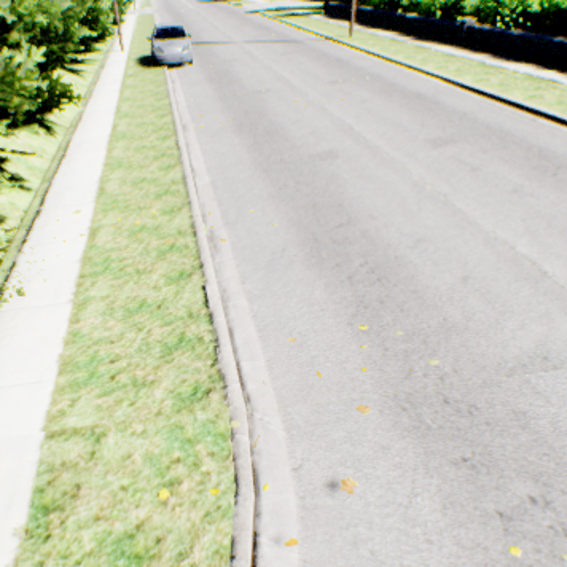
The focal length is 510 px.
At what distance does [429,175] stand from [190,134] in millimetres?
7069

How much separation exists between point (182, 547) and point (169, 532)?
17 cm

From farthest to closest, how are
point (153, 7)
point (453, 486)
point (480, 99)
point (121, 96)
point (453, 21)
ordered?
point (153, 7)
point (453, 21)
point (121, 96)
point (480, 99)
point (453, 486)

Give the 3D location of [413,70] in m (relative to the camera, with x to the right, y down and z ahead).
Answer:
(4.46, -7.54, 20.80)

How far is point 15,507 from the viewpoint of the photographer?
156 inches

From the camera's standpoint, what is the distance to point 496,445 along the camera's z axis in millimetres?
4910

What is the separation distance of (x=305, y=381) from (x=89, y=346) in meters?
2.68

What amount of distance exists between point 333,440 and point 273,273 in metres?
3.42

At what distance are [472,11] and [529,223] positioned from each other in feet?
60.9

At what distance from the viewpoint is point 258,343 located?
629 cm

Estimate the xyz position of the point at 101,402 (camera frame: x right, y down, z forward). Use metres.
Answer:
(-1.97, 1.28, 5.15)

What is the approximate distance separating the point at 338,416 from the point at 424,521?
4.40 ft

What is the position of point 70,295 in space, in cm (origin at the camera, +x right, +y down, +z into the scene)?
(-313, 17, 713)

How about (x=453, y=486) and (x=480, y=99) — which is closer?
(x=453, y=486)

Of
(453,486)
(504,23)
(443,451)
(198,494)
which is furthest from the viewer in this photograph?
(504,23)

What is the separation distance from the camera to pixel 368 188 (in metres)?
10.7

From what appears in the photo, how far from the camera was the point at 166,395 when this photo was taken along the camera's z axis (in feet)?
17.3

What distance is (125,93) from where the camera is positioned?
2047 cm

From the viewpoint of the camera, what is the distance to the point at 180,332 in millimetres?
6299

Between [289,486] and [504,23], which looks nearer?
[289,486]

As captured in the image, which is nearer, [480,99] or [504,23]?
[480,99]

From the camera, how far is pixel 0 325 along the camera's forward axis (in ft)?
21.1

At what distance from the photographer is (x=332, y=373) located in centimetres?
579
